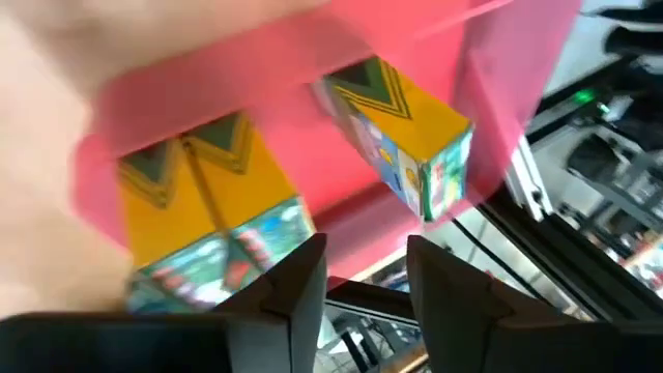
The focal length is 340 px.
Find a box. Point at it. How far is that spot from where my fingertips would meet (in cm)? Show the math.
Where the fingertips would meet: at (365, 248), depth ~ 11.0 cm
Box: at (408, 134), depth ~ 12.7 cm
Ahead = object depth - fingertip depth = 12.7 - 11.0 = 1.7 cm
Right of the fingertips ~ 1.8 cm
Down from the fingertips ~ -4.0 cm
Straight-line distance = sqrt(ahead**2 + right**2 + down**2) = sqrt(1.7**2 + 1.8**2 + (-4.0)**2) = 4.7 cm
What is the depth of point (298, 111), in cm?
21.4
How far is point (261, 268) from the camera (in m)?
0.131
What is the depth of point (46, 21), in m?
0.128
